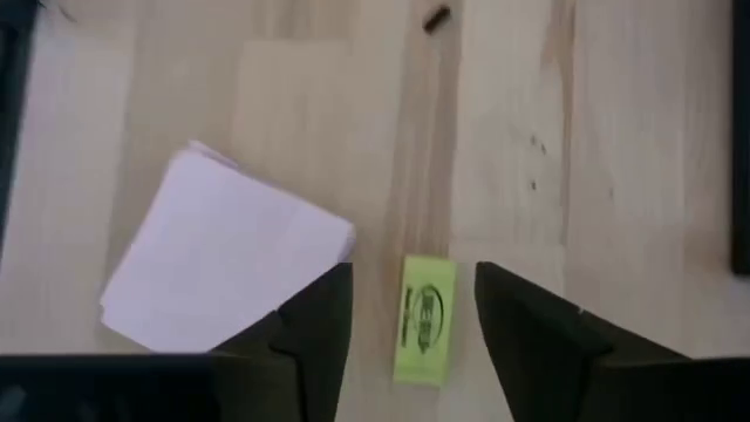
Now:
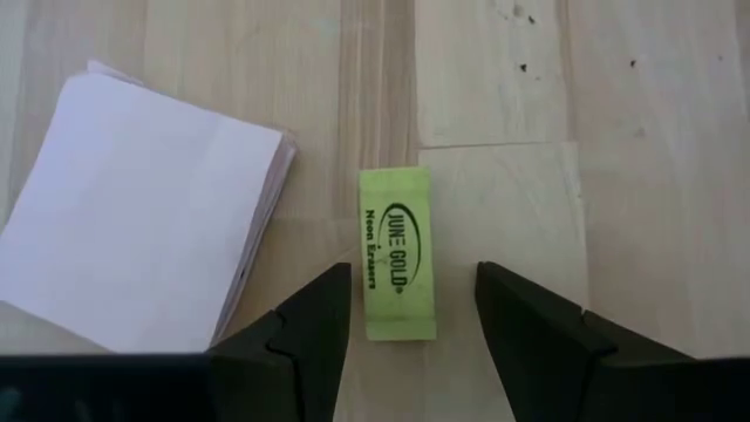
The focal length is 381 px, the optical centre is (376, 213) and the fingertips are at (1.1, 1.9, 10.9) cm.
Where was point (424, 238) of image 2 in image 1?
[446, 315]
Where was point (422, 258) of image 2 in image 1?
[442, 330]
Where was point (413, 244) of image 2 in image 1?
[437, 318]
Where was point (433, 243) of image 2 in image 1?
[452, 317]
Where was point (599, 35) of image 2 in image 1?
[587, 169]
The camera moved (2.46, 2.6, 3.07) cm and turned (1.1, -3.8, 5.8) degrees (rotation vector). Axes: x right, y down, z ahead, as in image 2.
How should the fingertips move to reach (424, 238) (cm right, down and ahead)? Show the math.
In image 1: (446, 315)
Lens distortion: small
With the camera's turn undone = (446, 315) rotated by (-1.1, 3.8, -5.8) degrees = (483, 315)
Shift in y = 315 - 238 = 77 px
Pixels from centre = 315 - 213 = 102 px
Depth = (focal length * move down - pixels from centre * move ahead) / shift = (381 * 2.6 - 102 * 3.07) / 77 = (990.6 - 313.14) / 77 = 677.46 / 77 = 8.8 cm
Right of the camera = (x - centre x) * depth / focal length = (424 - 376) * 8.8 / 381 = 1.1 cm
Down from the camera = (y - centre y) * depth / focal length = (238 - 213) * 8.8 / 381 = 0.6 cm
Offset = (right, down, depth) - fingertips = (1.1, 0.6, 8.8) - (1.1, 1.9, 10.9) = (0.0, -1.3, -2.1) cm
Would closing now pinch that exact spot? no
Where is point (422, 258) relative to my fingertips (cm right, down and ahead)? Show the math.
In image 1: (442, 330)
Lens distortion: small
With the camera's turn undone = (442, 330) rotated by (-1.1, 3.8, -5.8) degrees = (481, 331)
Shift in y = 331 - 258 = 73 px
Pixels from centre = 331 - 213 = 118 px
Depth = (focal length * move down - pixels from centre * move ahead) / shift = (381 * 2.6 - 118 * 3.07) / 73 = (990.6 - 362.26) / 73 = 628.34 / 73 = 8.6 cm
Right of the camera = (x - centre x) * depth / focal length = (422 - 376) * 8.6 / 381 = 1.0 cm
Down from the camera = (y - centre y) * depth / focal length = (258 - 213) * 8.6 / 381 = 1.0 cm
Offset = (right, down, depth) - fingertips = (1.0, 1.0, 8.6) - (1.1, 1.9, 10.9) = (-0.1, -0.9, -2.3) cm
Would closing now pinch that exact spot? maybe
